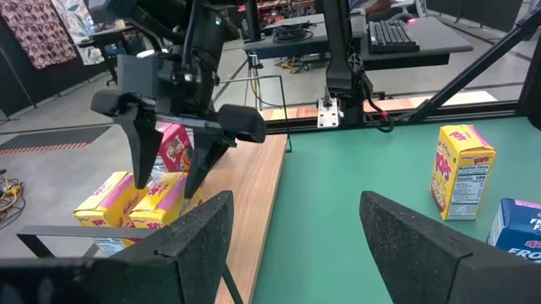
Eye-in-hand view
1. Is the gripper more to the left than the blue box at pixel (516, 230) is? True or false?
true
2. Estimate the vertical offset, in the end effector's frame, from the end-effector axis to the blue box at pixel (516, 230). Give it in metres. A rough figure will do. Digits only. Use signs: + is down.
+0.09
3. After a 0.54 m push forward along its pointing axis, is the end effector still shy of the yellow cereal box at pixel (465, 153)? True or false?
false
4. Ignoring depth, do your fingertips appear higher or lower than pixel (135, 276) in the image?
higher
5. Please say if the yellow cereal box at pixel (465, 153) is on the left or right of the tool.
right
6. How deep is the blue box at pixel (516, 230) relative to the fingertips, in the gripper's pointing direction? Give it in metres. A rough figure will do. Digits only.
0.11
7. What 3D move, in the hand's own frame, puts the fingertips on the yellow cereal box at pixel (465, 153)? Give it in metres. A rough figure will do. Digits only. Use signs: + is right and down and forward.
(+0.23, +0.06, +0.23)
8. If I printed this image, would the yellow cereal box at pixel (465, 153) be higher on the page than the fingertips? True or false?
true
